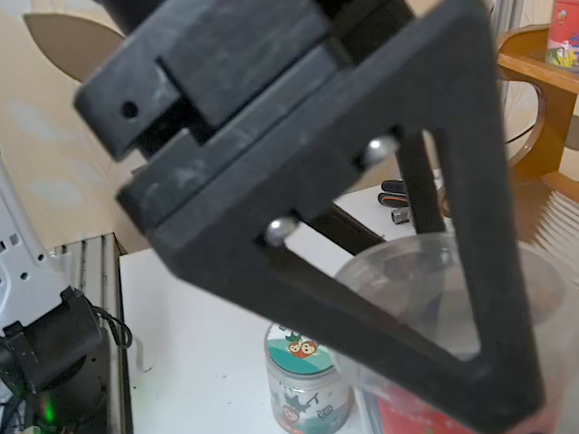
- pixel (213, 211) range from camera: 78 millimeters.
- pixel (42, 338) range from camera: 409 millimeters.
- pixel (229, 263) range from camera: 82 millimeters.
